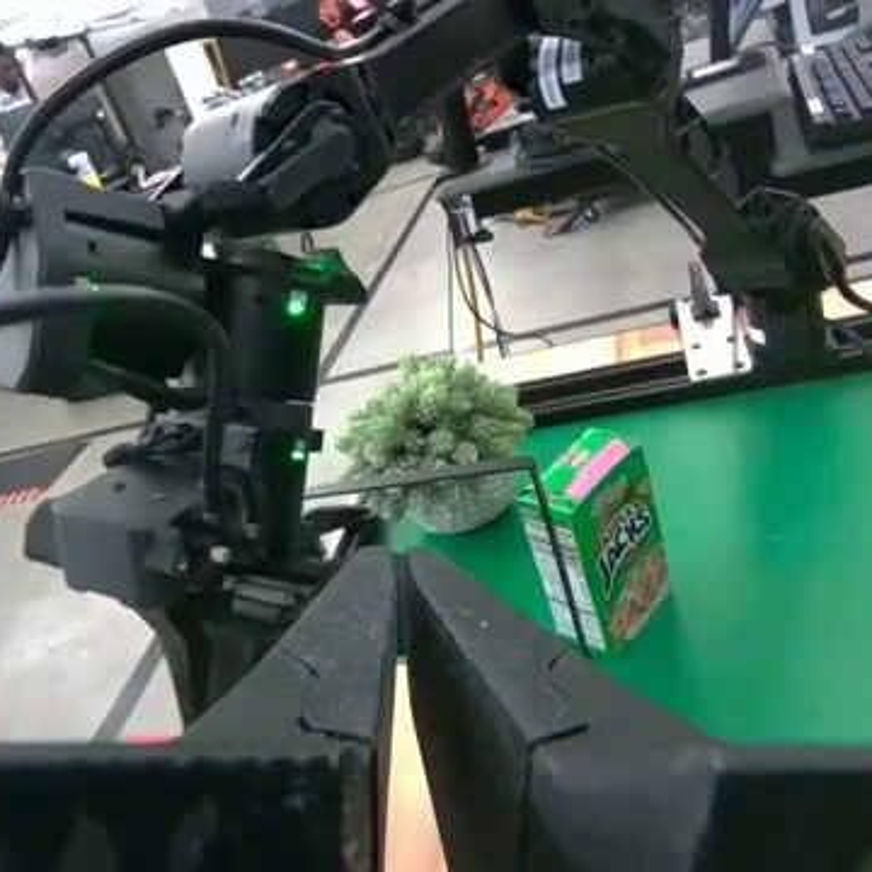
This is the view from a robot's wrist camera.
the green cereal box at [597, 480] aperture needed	81 millimetres.
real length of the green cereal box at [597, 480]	129 millimetres.
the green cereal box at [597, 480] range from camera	441 millimetres.
